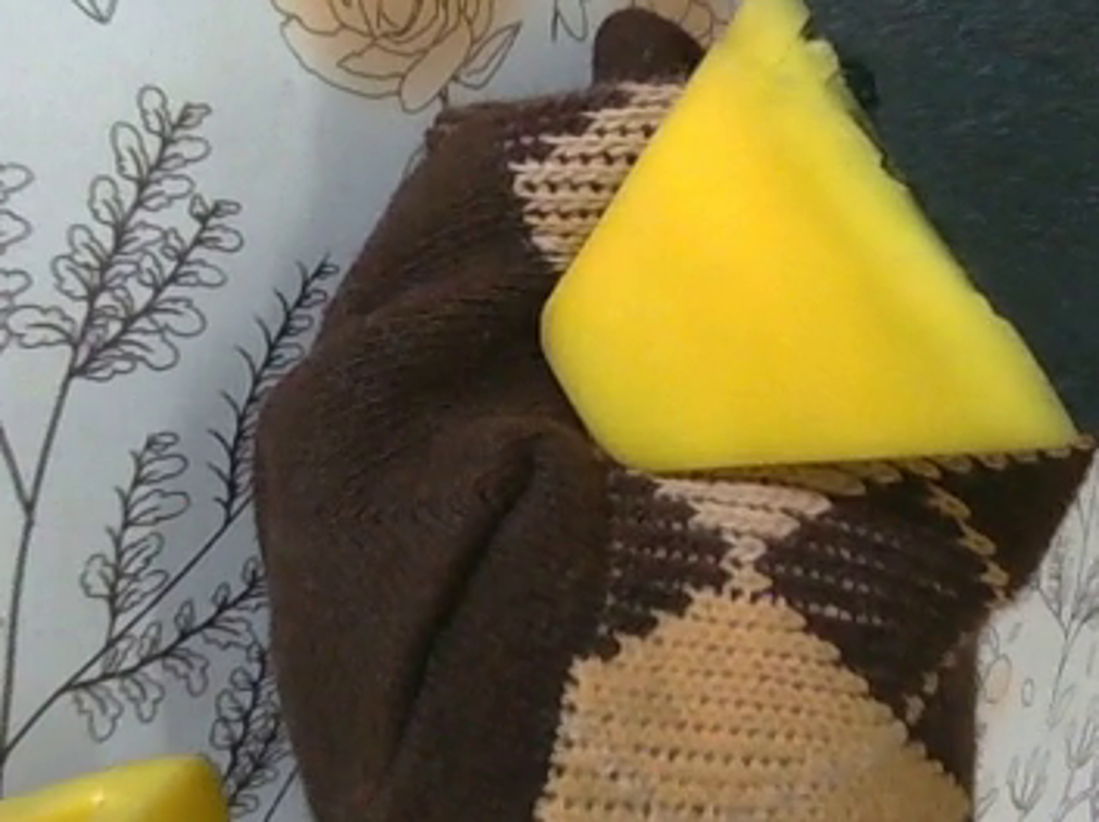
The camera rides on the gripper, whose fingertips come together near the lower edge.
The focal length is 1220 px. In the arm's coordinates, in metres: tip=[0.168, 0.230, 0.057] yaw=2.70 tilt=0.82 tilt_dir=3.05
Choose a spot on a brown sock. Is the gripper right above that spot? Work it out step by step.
Brown sock: at (633, 736)
Going straight down, the gripper lands at: (675, 810)
Error right in the image ≈ -0.006 m
Error up in the image ≈ 0.010 m
Image right, in the arm's axes = (cos(yaw), sin(yaw)) = (cos(2.70), sin(2.70)) = (-0.904, 0.427)
Image up, in the arm's axes = (-sin(yaw), cos(yaw)) = (-0.427, -0.904)
Move = error right * image right + error up * image up = -0.006 * (-0.904, 0.427) + 0.010 * (-0.427, -0.904) = (0.001, -0.012) m
Target = tip + move = (0.168, 0.230) + (0.001, -0.012) = (0.169, 0.218) m
Distance to move = sqrt(0.001^2 + (-0.012)^2) = 0.012 m
Lined up (within 0.02 m)? 0.012 < 0.02, so yes
